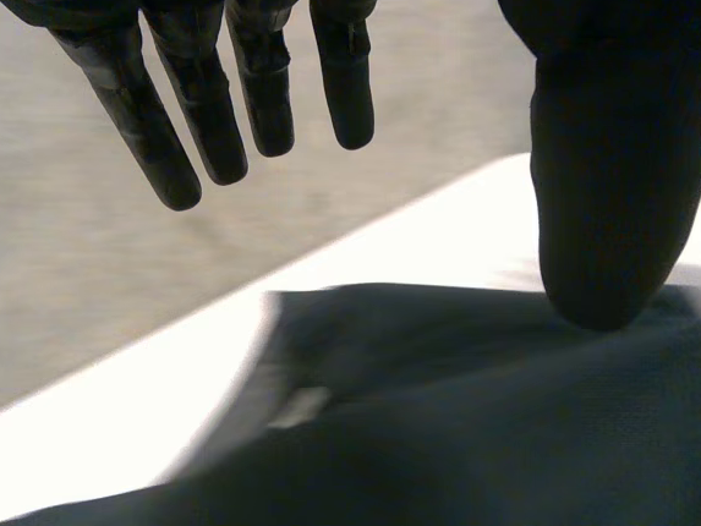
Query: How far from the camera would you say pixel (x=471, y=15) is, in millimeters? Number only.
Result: 855
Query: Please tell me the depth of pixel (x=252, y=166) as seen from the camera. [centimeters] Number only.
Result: 67
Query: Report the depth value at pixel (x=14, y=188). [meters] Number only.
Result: 0.53
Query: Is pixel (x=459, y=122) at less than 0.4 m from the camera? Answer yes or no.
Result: No.
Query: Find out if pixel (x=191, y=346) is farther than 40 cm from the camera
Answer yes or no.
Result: Yes.
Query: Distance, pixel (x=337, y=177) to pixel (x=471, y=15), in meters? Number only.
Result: 0.40
